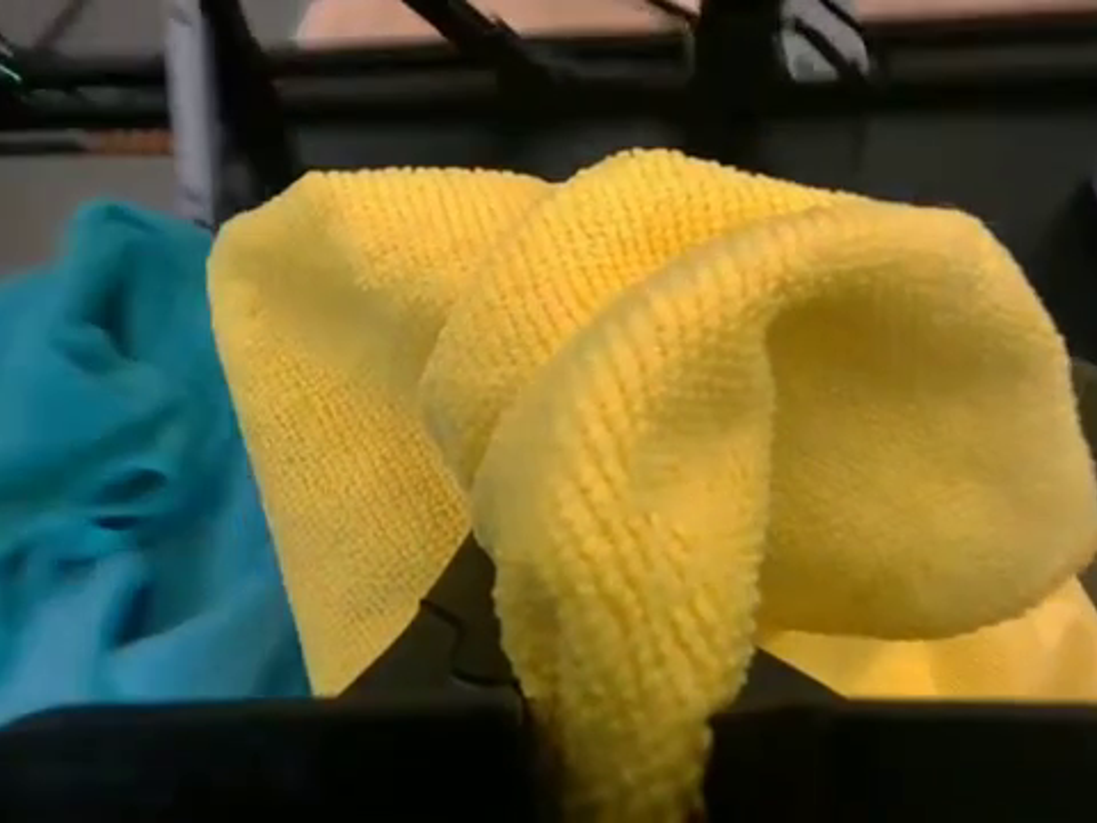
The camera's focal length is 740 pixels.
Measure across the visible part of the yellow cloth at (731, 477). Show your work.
Real size: about 12.1 cm
Edges: (268, 516), (1083, 448)
Size in pixels = sqrt((1083 - 268)^2 + (516 - 448)^2) = 818 px
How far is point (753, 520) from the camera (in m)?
0.073
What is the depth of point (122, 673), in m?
0.200
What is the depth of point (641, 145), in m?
0.512
